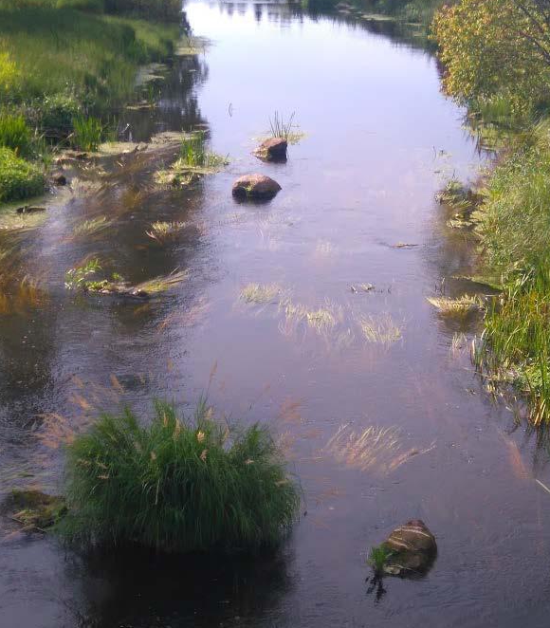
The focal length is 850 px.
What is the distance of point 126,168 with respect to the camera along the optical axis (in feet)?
50.2

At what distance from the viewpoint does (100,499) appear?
5.69 metres

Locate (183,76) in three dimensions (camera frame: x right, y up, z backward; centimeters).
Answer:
(-266, 689, -2463)

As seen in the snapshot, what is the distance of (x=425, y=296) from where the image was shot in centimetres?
1040

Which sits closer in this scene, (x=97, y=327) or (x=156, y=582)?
(x=156, y=582)

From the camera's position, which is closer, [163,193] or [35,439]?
[35,439]

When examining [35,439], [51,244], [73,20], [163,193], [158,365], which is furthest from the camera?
[73,20]

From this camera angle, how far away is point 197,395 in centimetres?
791

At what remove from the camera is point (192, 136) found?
57.9 feet

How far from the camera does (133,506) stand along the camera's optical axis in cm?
569

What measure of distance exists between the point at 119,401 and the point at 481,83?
1186 cm

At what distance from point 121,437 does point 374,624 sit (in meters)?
2.11

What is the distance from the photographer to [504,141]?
17.0 m

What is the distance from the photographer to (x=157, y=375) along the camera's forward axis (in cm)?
823

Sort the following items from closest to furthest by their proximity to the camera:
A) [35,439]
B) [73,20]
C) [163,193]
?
1. [35,439]
2. [163,193]
3. [73,20]

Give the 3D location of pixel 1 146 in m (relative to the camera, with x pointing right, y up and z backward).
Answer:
(-4.52, 2.76, -14.02)

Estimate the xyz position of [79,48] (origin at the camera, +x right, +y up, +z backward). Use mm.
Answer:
(-4881, 6606, -21172)

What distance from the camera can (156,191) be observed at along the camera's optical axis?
14220 mm

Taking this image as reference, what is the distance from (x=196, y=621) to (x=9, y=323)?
511cm

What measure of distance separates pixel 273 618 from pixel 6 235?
8152 millimetres

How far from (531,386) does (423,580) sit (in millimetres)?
2979

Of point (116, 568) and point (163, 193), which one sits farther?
point (163, 193)

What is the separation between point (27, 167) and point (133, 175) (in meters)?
1.99
